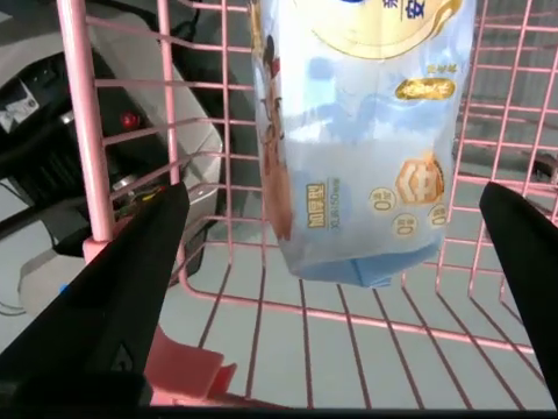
how far away is the white wipes pack located at column 363, row 140 from the camera in this shot
No need to be exact. Don't use digits. one hundred thirty-four millimetres
Depth estimate for the spot at column 33, row 37, please. No need to be exact. Don't use digits. six hundred twenty-three millimetres
Check: the spot at column 298, row 206 nearer than 100 millimetres to camera? Reply YES or NO. NO
distance from the white wipes pack located at column 363, row 140 to the spot at column 122, row 106? No need to be exact. Don't use digits. six hundred seven millimetres
Please identify which of the spot at column 141, row 157 and the spot at column 395, row 192 is nearest the camera. the spot at column 395, row 192
Work out how far the spot at column 122, row 106 is from the camera's viewpoint. No need to be exact. Don't use digits. six hundred forty-nine millimetres
